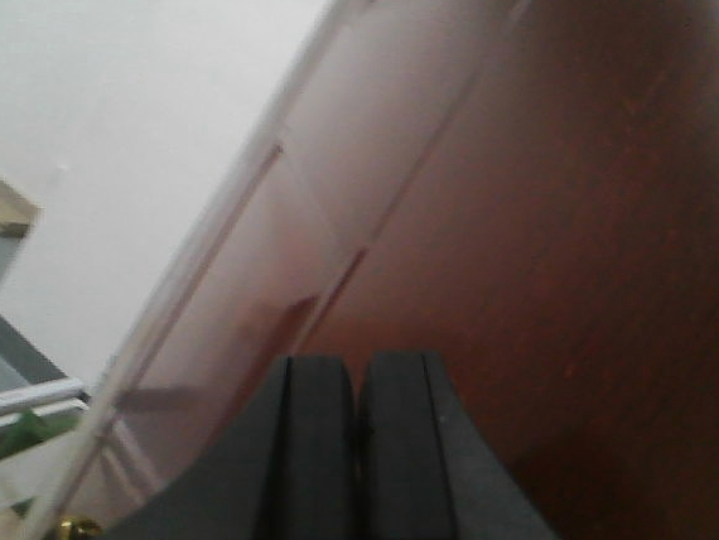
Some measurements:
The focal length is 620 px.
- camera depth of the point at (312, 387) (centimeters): 10.0
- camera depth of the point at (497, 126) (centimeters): 25.3
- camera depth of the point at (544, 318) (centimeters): 20.4
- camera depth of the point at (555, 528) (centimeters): 17.9
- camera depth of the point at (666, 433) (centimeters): 16.6
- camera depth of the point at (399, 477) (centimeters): 7.8
